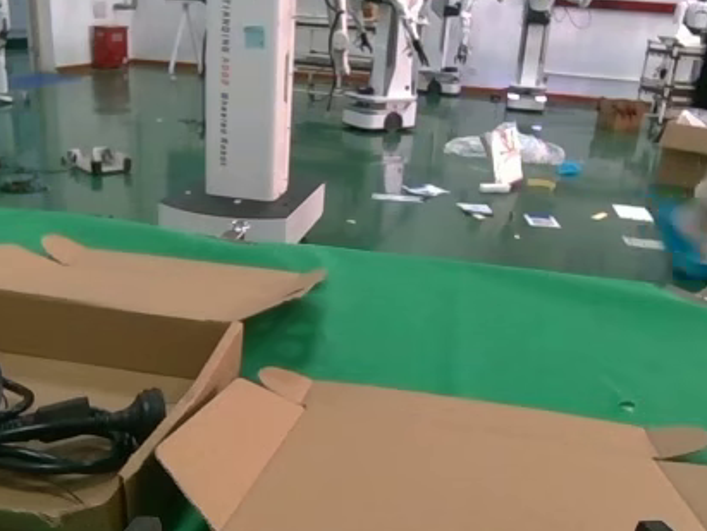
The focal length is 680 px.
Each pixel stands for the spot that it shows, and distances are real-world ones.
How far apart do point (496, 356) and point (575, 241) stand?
3.008 m

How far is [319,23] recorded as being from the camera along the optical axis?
5.646m

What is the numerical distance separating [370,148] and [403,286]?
444.2 centimetres

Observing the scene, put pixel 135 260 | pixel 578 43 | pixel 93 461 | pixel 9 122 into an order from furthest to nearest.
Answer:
pixel 578 43 > pixel 9 122 > pixel 135 260 > pixel 93 461

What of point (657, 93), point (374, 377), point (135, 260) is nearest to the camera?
point (374, 377)

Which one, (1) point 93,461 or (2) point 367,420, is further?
(2) point 367,420

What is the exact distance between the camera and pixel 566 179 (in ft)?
14.985

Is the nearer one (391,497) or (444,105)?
(391,497)

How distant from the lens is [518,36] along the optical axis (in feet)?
21.367

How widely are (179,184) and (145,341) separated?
3.632m

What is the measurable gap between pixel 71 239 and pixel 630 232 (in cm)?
334.3

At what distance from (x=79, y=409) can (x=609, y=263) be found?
3065mm

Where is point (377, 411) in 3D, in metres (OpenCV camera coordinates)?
(0.016, 0.099, 0.459)

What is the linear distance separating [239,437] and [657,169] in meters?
5.159

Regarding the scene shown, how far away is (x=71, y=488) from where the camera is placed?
38.7cm

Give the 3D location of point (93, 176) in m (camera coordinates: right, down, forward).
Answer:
(-1.561, -0.538, 4.020)

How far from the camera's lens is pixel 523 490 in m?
0.377

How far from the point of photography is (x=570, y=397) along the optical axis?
52.7 cm

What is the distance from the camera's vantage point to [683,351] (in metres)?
0.616

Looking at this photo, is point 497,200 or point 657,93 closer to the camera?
point 497,200

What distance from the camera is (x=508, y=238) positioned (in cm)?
341.1

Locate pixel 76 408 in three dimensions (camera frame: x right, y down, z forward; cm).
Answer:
(-16.9, 8.7, 40.8)

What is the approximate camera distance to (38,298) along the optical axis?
0.506 meters
